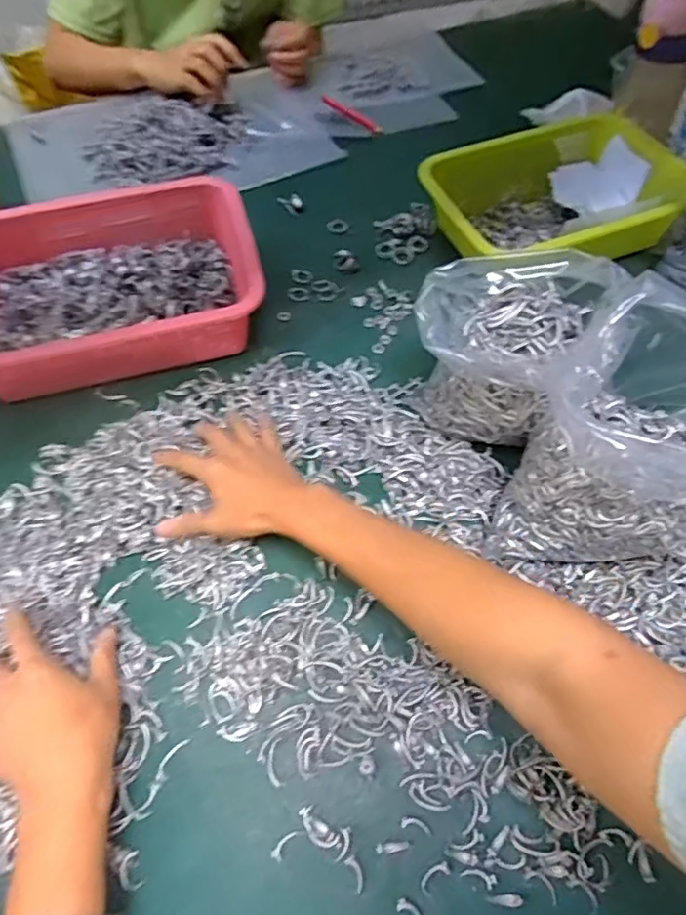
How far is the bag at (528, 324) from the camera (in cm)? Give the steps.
Edge pixels: (424, 281), (629, 279)
Real size: about 17.5 cm
Size in the image = sqrt((629 - 424)^2 + (281 - 279)^2) = 205 px
Focal length: about 580 px
Depth = focal length * real size / size in the image = 580 * 17.5 / 205 = 49.5 cm
